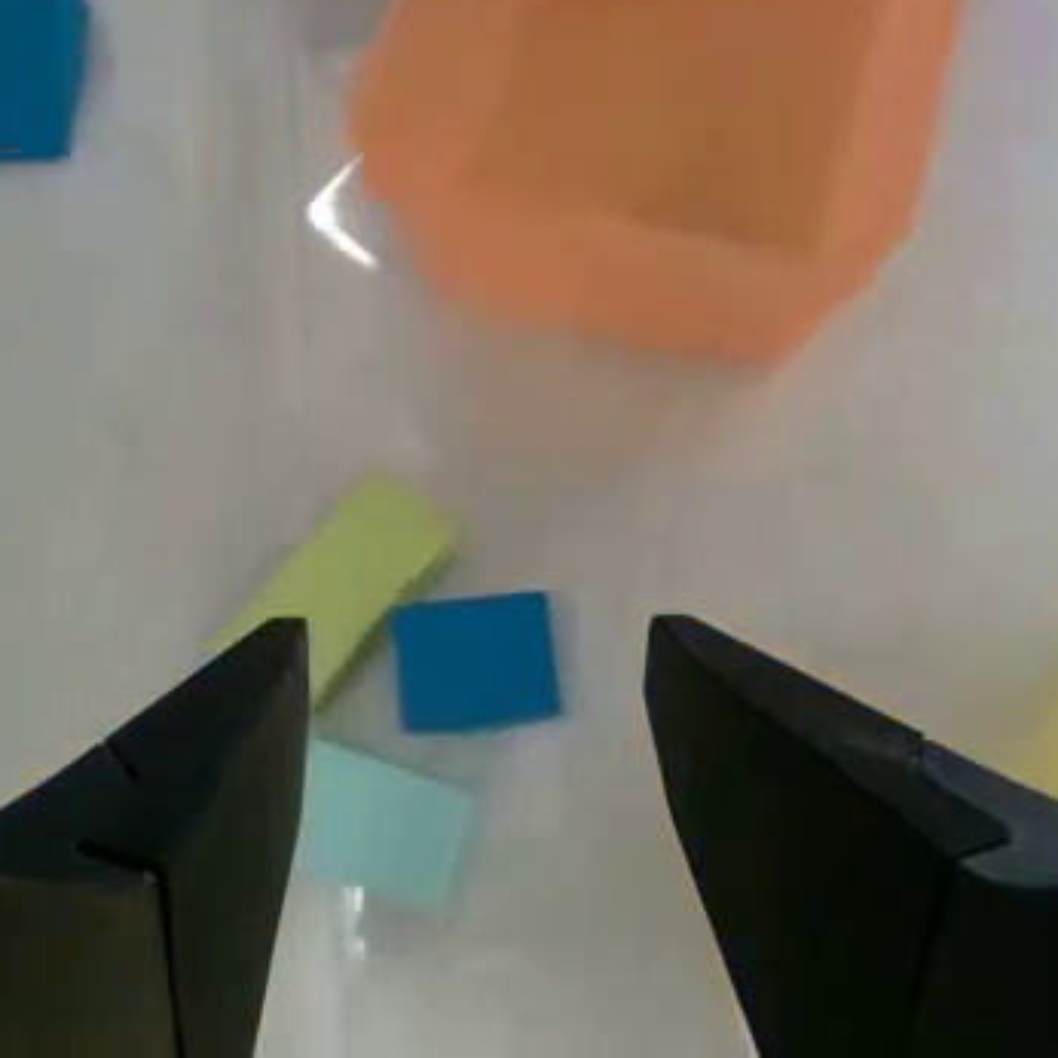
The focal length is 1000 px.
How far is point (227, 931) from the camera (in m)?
0.07
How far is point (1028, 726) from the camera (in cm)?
23.4
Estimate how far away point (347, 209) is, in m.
0.31
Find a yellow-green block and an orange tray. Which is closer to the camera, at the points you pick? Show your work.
Yellow-green block: pixel (368, 564), depth ≈ 25.1 cm
Orange tray: pixel (646, 123), depth ≈ 29.5 cm
Compare the depths: 25.1 < 29.5
Closer: yellow-green block
